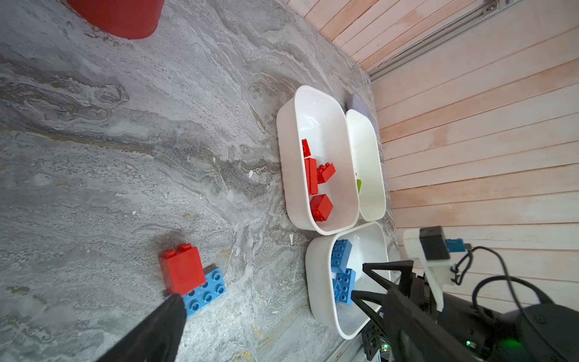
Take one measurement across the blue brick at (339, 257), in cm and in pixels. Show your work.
Real size ~ 6.7 cm
Opposite edges: (336, 272), (344, 239)
Size in the image = sqrt((344 - 336)**2 + (272 - 239)**2) = 34 px
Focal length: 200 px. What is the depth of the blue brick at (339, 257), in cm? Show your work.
Distance = focal length * real size / size in the image = 200 * 6.7 / 34 = 39.4 cm
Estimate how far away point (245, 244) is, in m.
0.299
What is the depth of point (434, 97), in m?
0.696
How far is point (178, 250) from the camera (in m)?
0.225
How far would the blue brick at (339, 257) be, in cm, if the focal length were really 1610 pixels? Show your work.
Distance = focal length * real size / size in the image = 1610 * 6.7 / 34 = 317.3 cm
